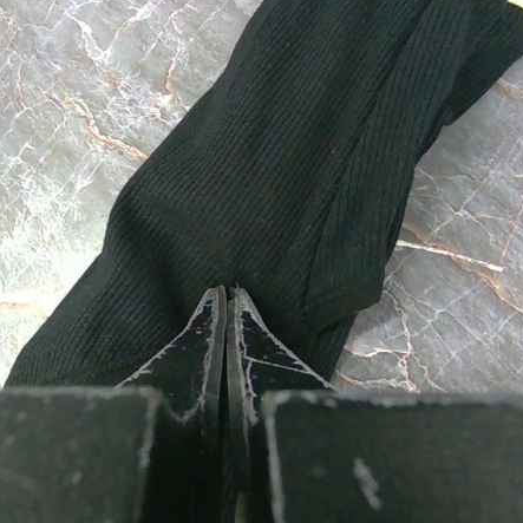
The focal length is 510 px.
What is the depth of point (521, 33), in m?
0.152
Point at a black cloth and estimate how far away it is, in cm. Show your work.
Location: (261, 203)
Edge pixels: (177, 126), (388, 258)
Size in pixels = √((388 − 177)² + (258 − 126)²) = 249 px
True size ≈ 7.8 cm
Distance from the camera = focal length × true size / size in pixels = 510 × 7.8 / 249 = 16.0 cm
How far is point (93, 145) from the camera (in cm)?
17.6
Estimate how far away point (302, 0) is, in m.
0.160
